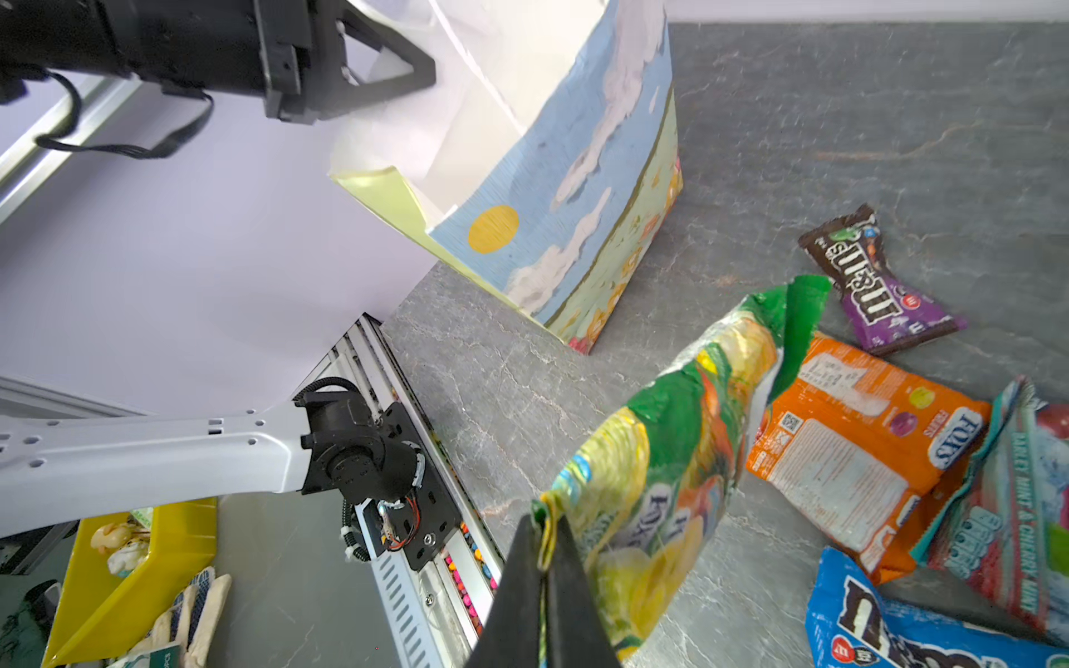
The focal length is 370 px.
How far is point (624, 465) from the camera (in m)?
0.10
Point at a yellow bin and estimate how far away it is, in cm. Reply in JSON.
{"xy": [109, 610], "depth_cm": 48.7}
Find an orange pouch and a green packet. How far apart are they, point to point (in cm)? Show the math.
Orange pouch: at (863, 437), depth ≈ 25.1 cm
Green packet: at (643, 488), depth ≈ 9.6 cm
Gap across the image ≈ 19.4 cm
Depth gap = 25.1 − 9.6 = 15.5 cm
Total distance = √(gap across the image² + depth gap²) = √(19.4² + 15.5²) = 24.8 cm
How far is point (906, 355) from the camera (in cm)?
29.0
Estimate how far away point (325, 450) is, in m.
0.33
